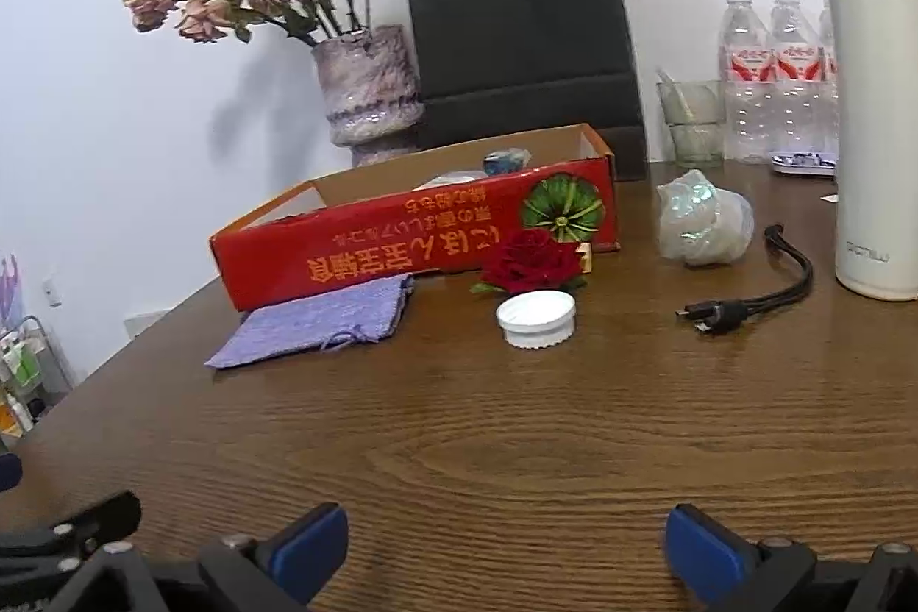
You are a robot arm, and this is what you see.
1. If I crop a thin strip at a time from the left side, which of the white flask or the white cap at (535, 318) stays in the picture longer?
The white flask
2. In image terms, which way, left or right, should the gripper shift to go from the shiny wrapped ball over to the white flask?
Right
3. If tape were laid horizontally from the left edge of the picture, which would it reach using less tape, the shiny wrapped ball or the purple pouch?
The purple pouch
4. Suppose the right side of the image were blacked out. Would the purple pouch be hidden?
No
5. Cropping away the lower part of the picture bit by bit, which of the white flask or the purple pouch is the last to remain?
The white flask
